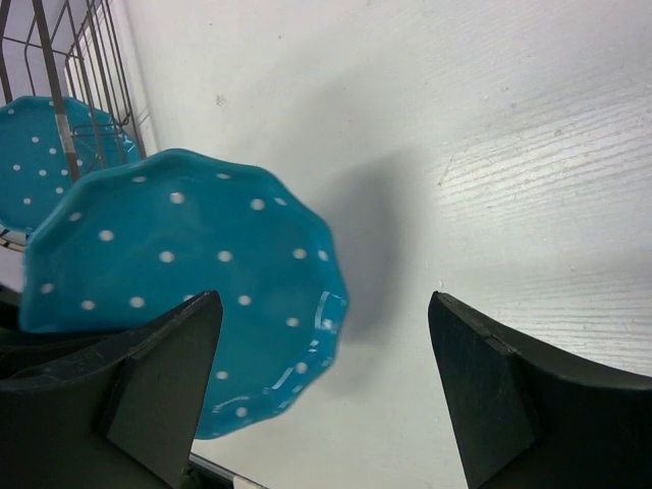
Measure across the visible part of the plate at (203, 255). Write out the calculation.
Real size: about 19.1 cm
Edge pixels: (61, 199), (330, 364)
Apparent size = sqrt((330 - 61)^2 + (364 - 199)^2) = 316 px
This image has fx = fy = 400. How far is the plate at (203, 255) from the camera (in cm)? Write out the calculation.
Depth = focal length * real size / apparent size = 400 * 19.1 / 316 = 24.2 cm
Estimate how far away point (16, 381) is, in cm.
6.7
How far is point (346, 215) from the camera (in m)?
0.33
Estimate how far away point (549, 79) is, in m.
0.21
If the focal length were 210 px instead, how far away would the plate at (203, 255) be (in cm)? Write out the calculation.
Depth = focal length * real size / apparent size = 210 * 19.1 / 316 = 12.7 cm
